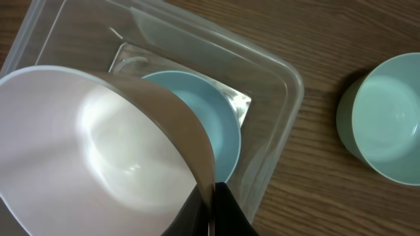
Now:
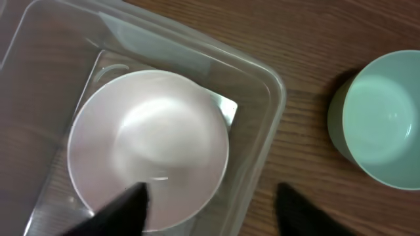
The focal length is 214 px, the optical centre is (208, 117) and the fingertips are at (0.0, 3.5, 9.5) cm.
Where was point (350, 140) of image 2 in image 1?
[357, 137]
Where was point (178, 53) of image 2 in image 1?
[201, 48]
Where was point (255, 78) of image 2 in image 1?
[274, 75]
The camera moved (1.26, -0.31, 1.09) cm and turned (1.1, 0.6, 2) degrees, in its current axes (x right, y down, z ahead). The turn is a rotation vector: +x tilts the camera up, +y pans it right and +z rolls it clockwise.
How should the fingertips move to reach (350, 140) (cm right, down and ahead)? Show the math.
In image 1: (357, 137)
Lens distortion: small
With the camera's turn undone = (357, 137) rotated by (-1.1, -0.6, -2) degrees = (355, 136)
Shift in x = 355 - 350 = 5 px, too small to triangulate
Depth ≈ 22.5 cm
Right of the camera ≈ 15.2 cm
Down from the camera ≈ 2.5 cm
Offset = (right, down, depth) - fingertips = (15.2, 2.5, 22.5) - (0.0, 3.5, 9.5) = (15.2, -1.0, 13.0) cm
Between the fingers? no
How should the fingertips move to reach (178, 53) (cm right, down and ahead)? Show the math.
In image 1: (201, 48)
Lens distortion: small
With the camera's turn undone = (201, 48) rotated by (-1.1, -0.6, -2) degrees = (196, 53)
Shift in x = 196 - 178 = 18 px
Pixels from centre = 196 - 208 = -12 px
Depth = (focal length · move right - pixels from centre · move ahead) / shift = (214 · 1.26 - (-12) · 1.09) / 18 = (269.64 - (-13.08)) / 18 = 282.72 / 18 = 15.7 cm
Right of the camera = (x - centre x) · depth / focal length = (178 - 208) · 15.7 / 214 = -2.2 cm
Down from the camera = (y - centre y) · depth / focal length = (53 - 117) · 15.7 / 214 = -4.7 cm
Offset = (right, down, depth) - fingertips = (-2.2, -4.7, 15.7) - (0.0, 3.5, 9.5) = (-2.2, -8.2, 6.2) cm
Between the fingers? no
